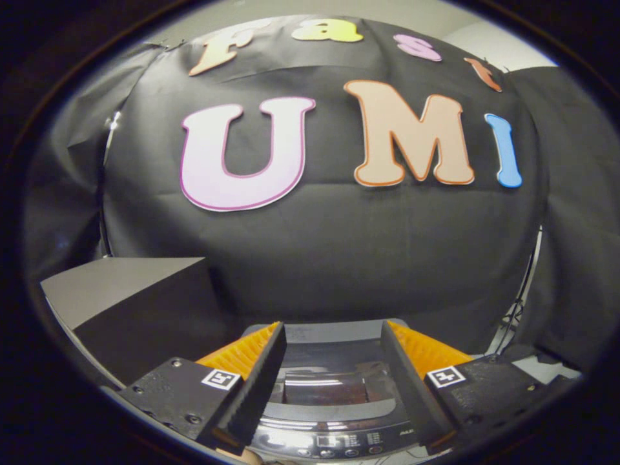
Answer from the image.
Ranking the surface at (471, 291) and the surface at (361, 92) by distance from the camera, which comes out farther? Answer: surface at (471, 291)
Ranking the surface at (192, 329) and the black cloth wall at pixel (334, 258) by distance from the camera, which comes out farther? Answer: black cloth wall at pixel (334, 258)
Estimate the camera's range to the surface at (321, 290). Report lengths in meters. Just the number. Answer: 0.432
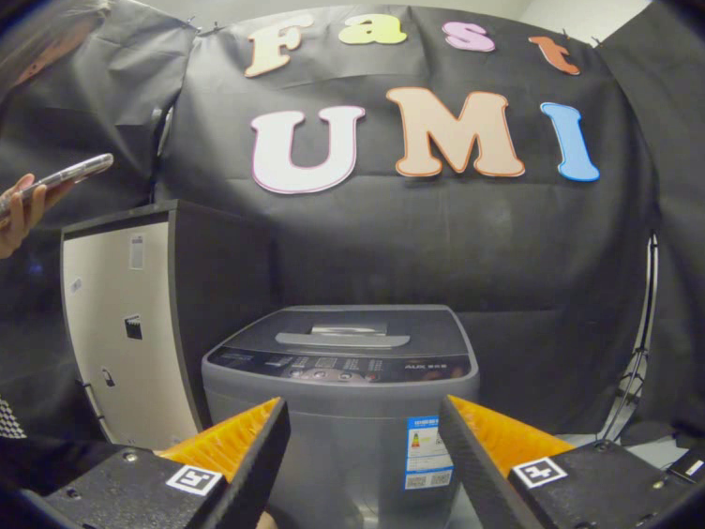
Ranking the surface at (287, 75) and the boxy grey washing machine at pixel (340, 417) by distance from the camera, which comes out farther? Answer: surface at (287, 75)
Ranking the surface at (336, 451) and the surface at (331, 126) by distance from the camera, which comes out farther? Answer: surface at (331, 126)
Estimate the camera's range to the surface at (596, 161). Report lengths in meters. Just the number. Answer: 0.640
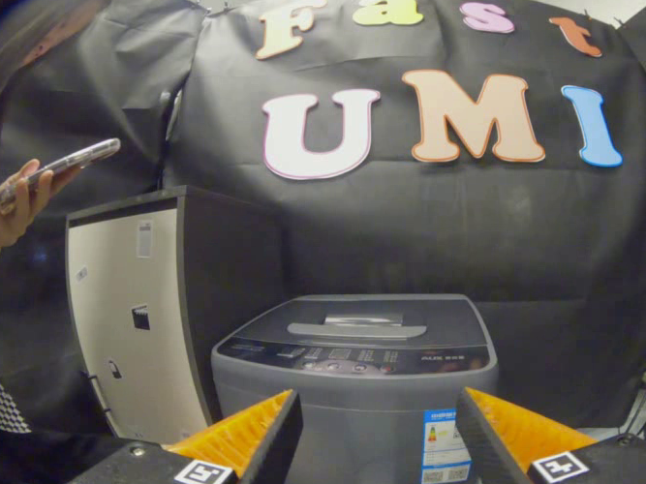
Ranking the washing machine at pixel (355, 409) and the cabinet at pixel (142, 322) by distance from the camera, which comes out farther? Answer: cabinet
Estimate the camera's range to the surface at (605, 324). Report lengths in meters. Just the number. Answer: 0.551
